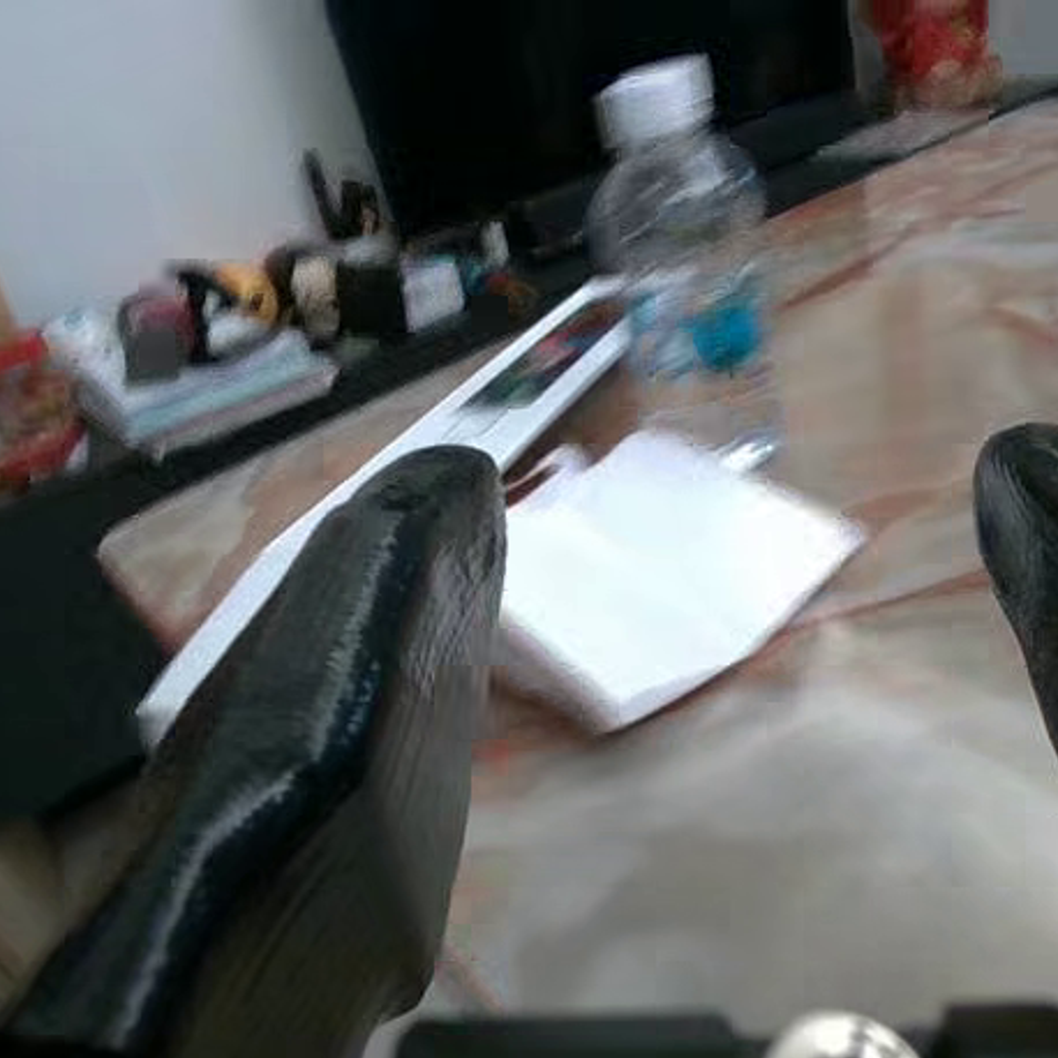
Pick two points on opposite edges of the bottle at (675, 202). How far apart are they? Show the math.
Real size ≈ 11.7 cm
Edges: (664, 63), (694, 440)
Apparent size = √((694 − 664)² + (440 − 63)²) = 378 px
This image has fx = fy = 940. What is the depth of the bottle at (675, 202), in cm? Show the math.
Depth = focal length × real size / apparent size = 940 × 11.7 / 378 = 29.1 cm
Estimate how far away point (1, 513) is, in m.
0.94
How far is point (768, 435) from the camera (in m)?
0.33
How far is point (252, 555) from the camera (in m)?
0.38
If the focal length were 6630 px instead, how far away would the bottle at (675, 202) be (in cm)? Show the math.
Depth = focal length × real size / apparent size = 6630 × 11.7 / 378 = 205.2 cm
